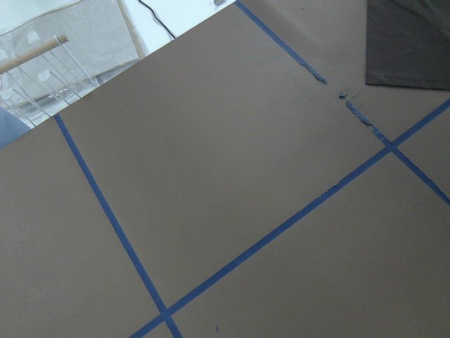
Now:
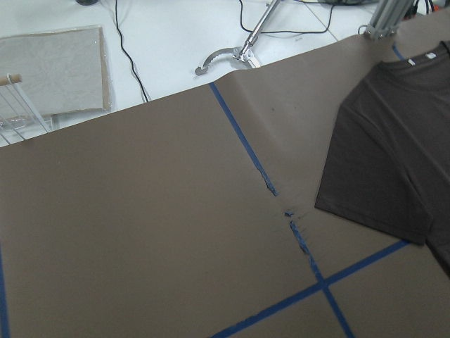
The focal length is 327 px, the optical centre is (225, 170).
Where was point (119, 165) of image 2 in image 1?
[175, 94]
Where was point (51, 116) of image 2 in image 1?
[95, 77]
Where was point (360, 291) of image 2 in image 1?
[428, 145]
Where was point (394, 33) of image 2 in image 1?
out of view
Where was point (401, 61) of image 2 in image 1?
out of view
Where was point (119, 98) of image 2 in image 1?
[150, 46]
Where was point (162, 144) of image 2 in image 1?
[207, 67]
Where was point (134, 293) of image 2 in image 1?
[222, 192]
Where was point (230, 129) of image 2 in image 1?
[266, 36]
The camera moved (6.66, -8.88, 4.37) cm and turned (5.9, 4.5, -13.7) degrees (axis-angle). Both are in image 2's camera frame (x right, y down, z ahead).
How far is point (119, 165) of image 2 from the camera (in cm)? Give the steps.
In image 1: (175, 94)
Lens distortion: small
Corrected for the turn = (175, 94) rotated by (-5.9, -4.5, 13.7) degrees = (165, 115)
Disparity in y = 115 − 165 = -50 px
Pixels from centre = 115 − 170 = -55 px
Depth = (focal length × move down − pixels from centre × move ahead) ÷ disparity = (327 × (-8.88) − (-55) × 4.37) ÷ (-50) = (-2903.76 − (-240.35)) ÷ (-50) = -2663.41 ÷ (-50) = 53.3 cm
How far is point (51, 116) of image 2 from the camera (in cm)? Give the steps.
In image 1: (95, 77)
Lens distortion: small
Corrected for the turn = (95, 77) rotated by (-5.9, -4.5, 13.7) degrees = (91, 79)
Disparity in x = 91 − 51 = 40 px
Pixels from centre = 91 − 225 = -134 px
Depth = (focal length × move right − pixels from centre × move ahead) ÷ disparity = (327 × 6.66 − (-134) × 4.37) ÷ 40 = (2177.82 − (-585.58)) ÷ 40 = 2763.4 ÷ 40 = 69.1 cm
